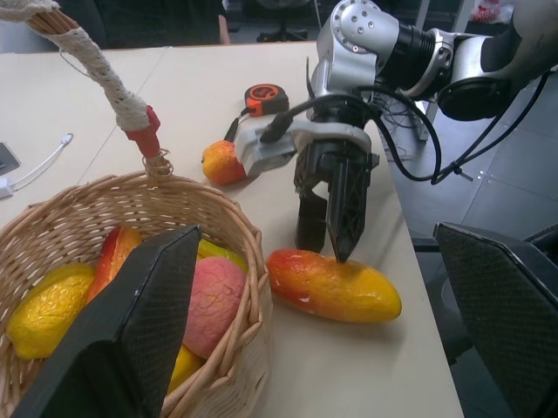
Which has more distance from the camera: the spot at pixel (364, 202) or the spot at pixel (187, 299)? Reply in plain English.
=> From the camera's viewpoint, the farther of the spot at pixel (187, 299) and the spot at pixel (364, 202) is the spot at pixel (364, 202).
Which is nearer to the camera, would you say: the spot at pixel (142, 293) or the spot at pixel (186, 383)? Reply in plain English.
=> Of the spot at pixel (142, 293) and the spot at pixel (186, 383), the one in front from the camera's view is the spot at pixel (142, 293).
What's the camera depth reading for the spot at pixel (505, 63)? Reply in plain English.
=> The spot at pixel (505, 63) has a depth from the camera of 293 mm.
